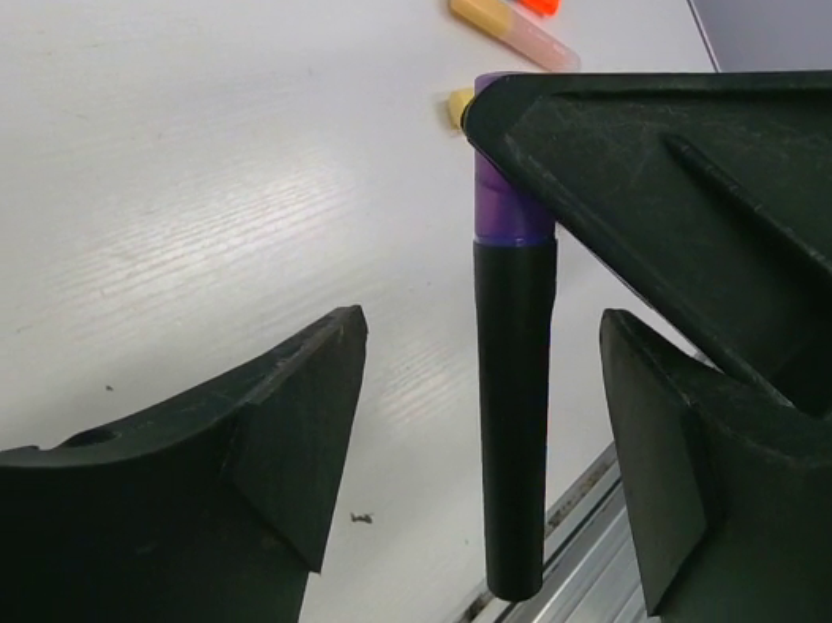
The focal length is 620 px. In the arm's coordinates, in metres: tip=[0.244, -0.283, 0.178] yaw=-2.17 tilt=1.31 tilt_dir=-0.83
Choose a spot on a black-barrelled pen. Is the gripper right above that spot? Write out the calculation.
Black-barrelled pen: pixel (516, 418)
Going straight down, the gripper lands at: (481, 319)
Gap right in the picture ≈ -0.007 m (as if seen from straight overhead; perspective puts the point's pixel right of the landing spot)
Gap up in the picture ≈ -0.024 m
Picture right, in the arm's axes = (cos(yaw), sin(yaw)) = (cos(-2.17), sin(-2.17)) = (-0.564, -0.826)
Picture up, in the arm's axes = (-sin(yaw), cos(yaw)) = (0.826, -0.564)
Move = gap right * picture right + gap up * picture up = -0.007 * (-0.564, -0.826) + (-0.024) * (0.826, -0.564) = (-0.016, 0.019) m
New position = tip + move = (0.244, -0.283) + (-0.016, 0.019) = (0.228, -0.264) m
Distance to move = sqrt((-0.016)^2 + 0.019^2) = 0.025 m
Lined up (within 0.02 m)? 0.025 >= 0.02, so no
